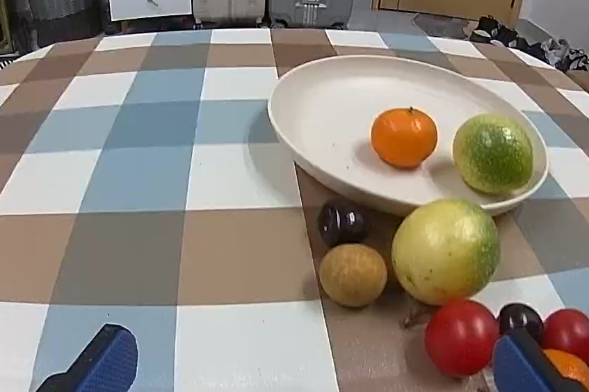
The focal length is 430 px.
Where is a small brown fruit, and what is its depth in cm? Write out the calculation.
Pixel: (351, 272)
Opposite edges: (319, 275), (386, 275)
Span in the image = 386 - 319 = 67 px
True span: about 3.4 cm
Depth = focal length * true span / span in the image = 430 * 3.4 / 67 = 21.8 cm
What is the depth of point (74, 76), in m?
0.414
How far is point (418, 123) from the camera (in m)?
0.302
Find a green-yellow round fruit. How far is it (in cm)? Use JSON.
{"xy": [448, 244], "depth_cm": 19.9}
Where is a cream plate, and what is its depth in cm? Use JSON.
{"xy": [324, 106], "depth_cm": 37.6}
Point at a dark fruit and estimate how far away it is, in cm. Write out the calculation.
Pixel: (343, 222)
Opposite edges: (317, 226), (365, 217)
Span in the image = sqrt((365 - 317)^2 + (226 - 217)^2) = 49 px
True span: about 2.8 cm
Depth = focal length * true span / span in the image = 430 * 2.8 / 49 = 24.6 cm
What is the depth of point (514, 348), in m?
0.095
